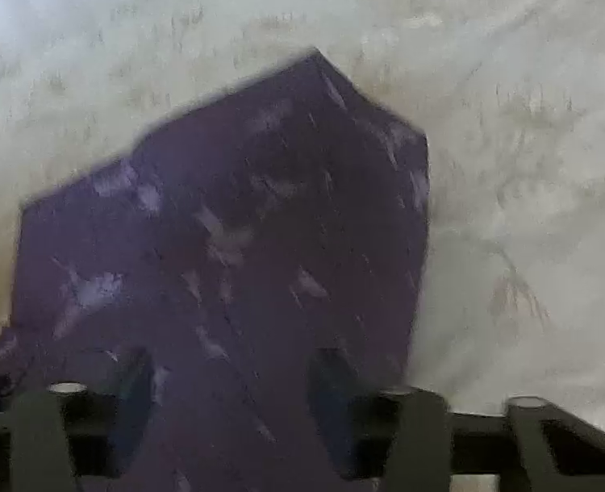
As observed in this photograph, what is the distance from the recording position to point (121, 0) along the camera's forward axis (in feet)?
4.44

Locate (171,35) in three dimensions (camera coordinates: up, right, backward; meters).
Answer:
(0.246, -0.149, -0.655)

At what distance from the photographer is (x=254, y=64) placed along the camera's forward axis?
54.6 cm

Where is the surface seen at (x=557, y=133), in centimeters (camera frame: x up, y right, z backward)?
(6.5, 15.2, -32.8)

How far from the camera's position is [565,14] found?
437 mm

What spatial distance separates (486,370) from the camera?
23.7 cm

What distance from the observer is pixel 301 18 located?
58.6cm

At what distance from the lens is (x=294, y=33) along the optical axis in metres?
0.56

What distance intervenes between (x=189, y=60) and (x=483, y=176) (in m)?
0.38

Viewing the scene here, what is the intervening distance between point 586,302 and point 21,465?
0.772 feet

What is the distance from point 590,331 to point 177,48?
53.5 cm

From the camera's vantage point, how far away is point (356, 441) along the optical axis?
9.6cm

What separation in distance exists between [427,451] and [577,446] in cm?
2.5

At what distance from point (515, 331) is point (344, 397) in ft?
0.54

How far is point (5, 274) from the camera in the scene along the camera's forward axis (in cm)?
42.6

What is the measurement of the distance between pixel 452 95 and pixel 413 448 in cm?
35.7

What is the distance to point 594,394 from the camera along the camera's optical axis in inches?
8.26

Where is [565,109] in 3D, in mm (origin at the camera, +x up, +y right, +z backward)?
(83, 166, -343)
